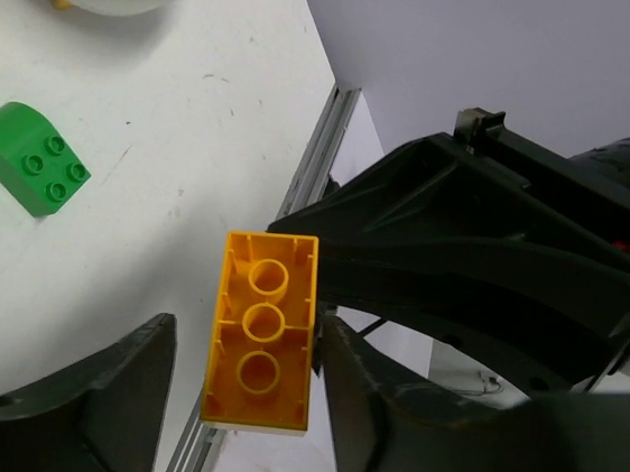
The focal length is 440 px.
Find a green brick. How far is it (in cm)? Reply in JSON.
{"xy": [16, 142], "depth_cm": 20.1}
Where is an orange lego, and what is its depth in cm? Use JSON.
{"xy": [262, 335], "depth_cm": 14.8}
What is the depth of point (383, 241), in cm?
16.0
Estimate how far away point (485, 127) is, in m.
0.174
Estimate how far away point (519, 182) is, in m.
0.155
